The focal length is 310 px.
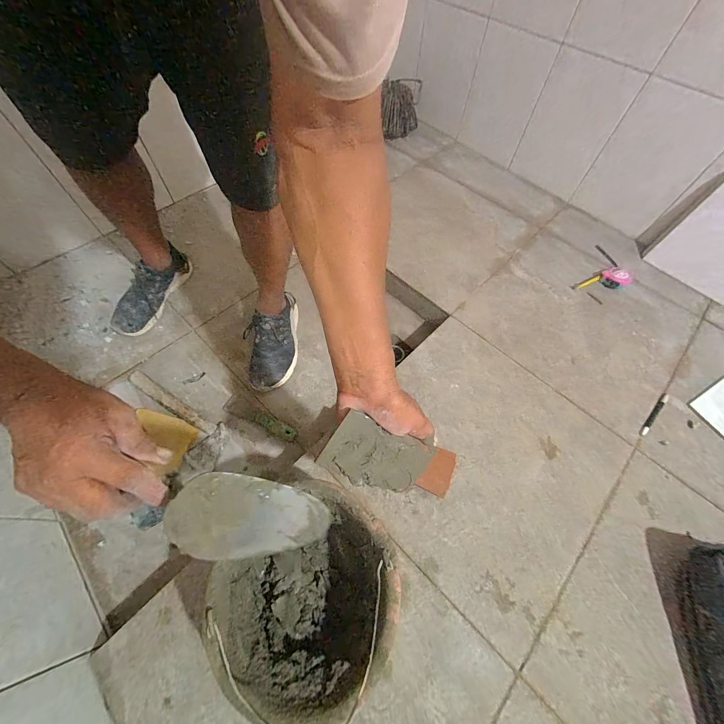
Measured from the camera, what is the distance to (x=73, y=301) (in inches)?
33.10

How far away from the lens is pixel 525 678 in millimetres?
484

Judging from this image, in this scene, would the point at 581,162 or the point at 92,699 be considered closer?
the point at 92,699

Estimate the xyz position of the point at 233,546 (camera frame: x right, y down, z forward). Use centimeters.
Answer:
(-12.1, 17.3, 29.3)

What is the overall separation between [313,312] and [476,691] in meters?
0.82

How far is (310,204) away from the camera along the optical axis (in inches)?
11.28

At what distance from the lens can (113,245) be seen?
925 millimetres

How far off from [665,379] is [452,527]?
603 mm

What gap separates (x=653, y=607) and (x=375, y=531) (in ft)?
1.68

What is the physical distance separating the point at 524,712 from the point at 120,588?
2.264 feet

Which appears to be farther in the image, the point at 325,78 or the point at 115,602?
the point at 115,602

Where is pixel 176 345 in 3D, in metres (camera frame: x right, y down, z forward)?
(-0.489, -0.044, 0.824)

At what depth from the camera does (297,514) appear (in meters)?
0.29

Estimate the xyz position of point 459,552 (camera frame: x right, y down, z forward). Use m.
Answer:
(0.174, 0.339, 0.557)

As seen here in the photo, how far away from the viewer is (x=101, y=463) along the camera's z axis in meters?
0.26

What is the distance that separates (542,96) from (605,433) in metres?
0.95

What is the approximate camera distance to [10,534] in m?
0.49

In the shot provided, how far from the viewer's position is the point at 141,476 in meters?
0.28

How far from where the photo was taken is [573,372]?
73.0cm

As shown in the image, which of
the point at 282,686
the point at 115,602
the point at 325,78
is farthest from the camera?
the point at 115,602

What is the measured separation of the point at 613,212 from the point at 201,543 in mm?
1291

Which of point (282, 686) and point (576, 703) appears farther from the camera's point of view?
point (576, 703)

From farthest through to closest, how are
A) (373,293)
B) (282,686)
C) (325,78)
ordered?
(282,686)
(373,293)
(325,78)
